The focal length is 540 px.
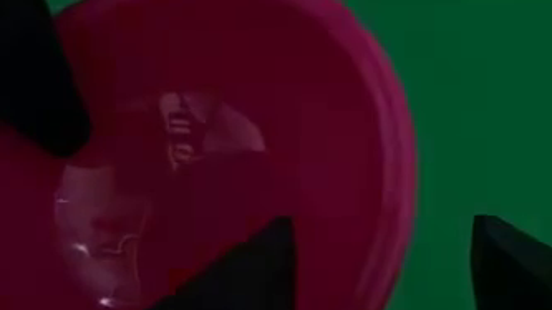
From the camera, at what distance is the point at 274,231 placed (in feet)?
0.320

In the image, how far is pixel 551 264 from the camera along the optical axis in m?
0.079

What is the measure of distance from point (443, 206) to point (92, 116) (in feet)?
0.635

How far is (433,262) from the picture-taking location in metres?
0.277

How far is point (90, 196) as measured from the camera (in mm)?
152

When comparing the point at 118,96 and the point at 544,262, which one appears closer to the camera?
the point at 544,262

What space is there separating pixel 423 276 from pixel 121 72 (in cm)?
19.5

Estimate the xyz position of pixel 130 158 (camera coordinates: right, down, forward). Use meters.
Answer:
(-0.039, 0.001, 0.151)

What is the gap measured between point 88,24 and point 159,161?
0.129 feet

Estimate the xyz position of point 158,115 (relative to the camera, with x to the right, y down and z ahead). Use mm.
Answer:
(-31, -11, 148)

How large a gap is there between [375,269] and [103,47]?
0.090m

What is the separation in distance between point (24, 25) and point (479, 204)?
0.231 m

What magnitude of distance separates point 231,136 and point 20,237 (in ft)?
0.196

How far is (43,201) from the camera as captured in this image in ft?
0.494

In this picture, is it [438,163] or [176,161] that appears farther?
[438,163]

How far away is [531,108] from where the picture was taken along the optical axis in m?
0.283

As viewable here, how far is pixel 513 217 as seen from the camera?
0.906ft

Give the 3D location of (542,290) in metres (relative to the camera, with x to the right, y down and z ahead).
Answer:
(0.038, 0.019, 0.073)

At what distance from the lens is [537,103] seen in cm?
28.3

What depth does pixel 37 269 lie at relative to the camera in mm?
144

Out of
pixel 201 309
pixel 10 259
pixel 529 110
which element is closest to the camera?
pixel 201 309

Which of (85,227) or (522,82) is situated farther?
(522,82)

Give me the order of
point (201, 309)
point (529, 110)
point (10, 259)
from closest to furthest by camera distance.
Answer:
point (201, 309) < point (10, 259) < point (529, 110)
